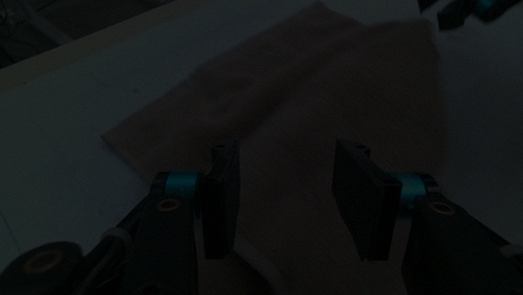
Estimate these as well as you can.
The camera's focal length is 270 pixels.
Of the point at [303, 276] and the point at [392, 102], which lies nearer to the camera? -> The point at [303, 276].
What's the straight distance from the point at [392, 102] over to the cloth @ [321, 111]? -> Around 2.9 in.
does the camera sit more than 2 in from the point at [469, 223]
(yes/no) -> Yes.
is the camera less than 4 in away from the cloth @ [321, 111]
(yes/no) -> No.
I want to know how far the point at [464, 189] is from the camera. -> Around 8.9 in.
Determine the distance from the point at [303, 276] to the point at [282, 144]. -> Around 4.0 in.
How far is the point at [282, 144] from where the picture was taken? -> Around 8.9 in.
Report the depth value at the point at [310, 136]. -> Around 9.1 in.
